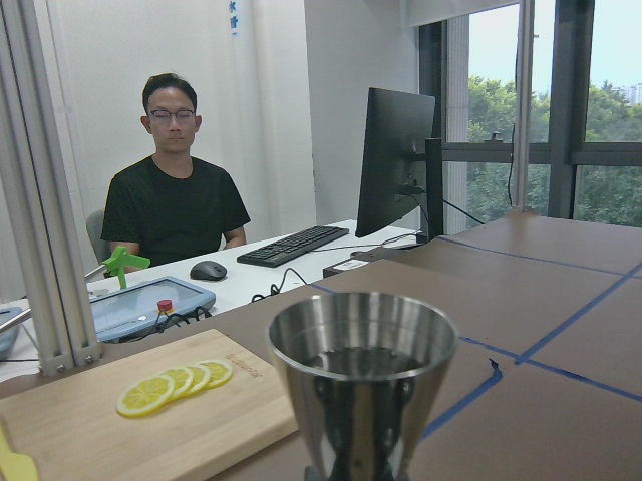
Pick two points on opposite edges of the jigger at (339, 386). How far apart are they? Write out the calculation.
Real span: about 5.1 cm
Edge pixels: (285, 386), (438, 386)
Span in pixels = 438 - 285 = 153 px
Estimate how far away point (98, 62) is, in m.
2.28
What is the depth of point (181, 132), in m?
1.59
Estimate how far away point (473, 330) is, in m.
0.64
